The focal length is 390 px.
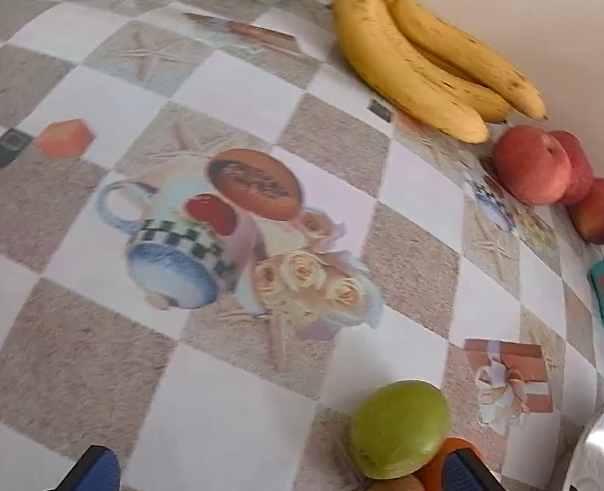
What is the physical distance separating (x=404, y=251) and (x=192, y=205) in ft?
0.390

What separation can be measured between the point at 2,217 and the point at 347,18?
26.8 centimetres

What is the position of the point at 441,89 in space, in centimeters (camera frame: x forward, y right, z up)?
(28.1, 10.8, 12.7)

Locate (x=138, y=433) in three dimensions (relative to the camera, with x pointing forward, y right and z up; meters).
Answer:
(0.126, -0.062, -0.068)

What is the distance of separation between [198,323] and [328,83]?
200 millimetres

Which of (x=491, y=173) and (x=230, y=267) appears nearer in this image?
(x=230, y=267)

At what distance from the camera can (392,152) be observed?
0.851 feet

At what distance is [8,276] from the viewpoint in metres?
0.132

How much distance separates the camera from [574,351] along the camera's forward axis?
0.268 metres

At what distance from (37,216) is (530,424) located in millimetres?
309

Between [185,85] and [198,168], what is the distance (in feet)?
0.214

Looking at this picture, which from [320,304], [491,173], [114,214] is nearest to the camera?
[114,214]

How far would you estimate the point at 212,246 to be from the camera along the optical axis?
0.175 m

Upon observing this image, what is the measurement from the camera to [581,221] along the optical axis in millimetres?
365

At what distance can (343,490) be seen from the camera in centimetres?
14.6

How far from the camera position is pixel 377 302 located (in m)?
0.199

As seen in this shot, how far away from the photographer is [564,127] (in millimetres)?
383

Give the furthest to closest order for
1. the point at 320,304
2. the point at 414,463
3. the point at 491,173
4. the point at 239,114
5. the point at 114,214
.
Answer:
1. the point at 491,173
2. the point at 239,114
3. the point at 320,304
4. the point at 114,214
5. the point at 414,463

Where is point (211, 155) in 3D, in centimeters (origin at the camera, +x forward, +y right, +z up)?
(20.0, -4.6, 4.9)

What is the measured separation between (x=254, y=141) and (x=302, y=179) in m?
0.035

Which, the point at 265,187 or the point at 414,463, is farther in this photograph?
the point at 265,187

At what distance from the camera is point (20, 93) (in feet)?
0.567

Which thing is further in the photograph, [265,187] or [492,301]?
[492,301]
